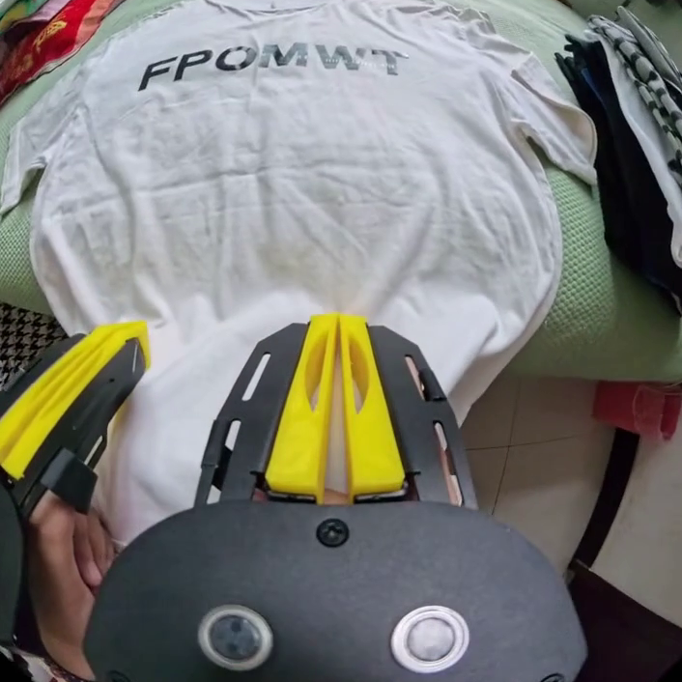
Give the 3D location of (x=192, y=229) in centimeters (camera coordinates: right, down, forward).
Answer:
(-11.7, -8.7, 18.3)

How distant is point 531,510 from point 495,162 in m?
1.03

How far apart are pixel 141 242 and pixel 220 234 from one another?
7.6 cm

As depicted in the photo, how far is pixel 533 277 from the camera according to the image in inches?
7.19

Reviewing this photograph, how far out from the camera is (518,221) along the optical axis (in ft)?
0.61

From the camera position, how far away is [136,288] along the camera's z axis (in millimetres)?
187

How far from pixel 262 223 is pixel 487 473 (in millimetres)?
852

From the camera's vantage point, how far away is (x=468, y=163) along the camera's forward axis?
0.19m

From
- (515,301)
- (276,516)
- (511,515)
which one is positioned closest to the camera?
(276,516)

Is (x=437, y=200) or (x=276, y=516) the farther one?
(x=437, y=200)

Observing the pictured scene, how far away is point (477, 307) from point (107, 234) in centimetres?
31.6

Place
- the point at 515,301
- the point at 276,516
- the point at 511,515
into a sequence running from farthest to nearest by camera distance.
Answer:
1. the point at 511,515
2. the point at 515,301
3. the point at 276,516

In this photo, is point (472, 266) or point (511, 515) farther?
point (511, 515)

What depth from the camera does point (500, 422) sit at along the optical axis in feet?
2.24

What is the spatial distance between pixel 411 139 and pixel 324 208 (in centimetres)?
10.1

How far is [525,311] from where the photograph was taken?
18.0 centimetres

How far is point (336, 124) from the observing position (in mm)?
182

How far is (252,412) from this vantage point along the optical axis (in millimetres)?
76

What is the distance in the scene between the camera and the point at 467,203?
0.18 metres

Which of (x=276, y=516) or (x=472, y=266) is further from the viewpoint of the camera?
(x=472, y=266)

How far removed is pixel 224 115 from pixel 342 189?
0.14m

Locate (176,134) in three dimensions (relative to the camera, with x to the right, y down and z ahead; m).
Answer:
(-0.150, -0.184, 0.173)

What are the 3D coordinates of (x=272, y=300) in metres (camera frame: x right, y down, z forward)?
(-0.049, -0.029, 0.189)
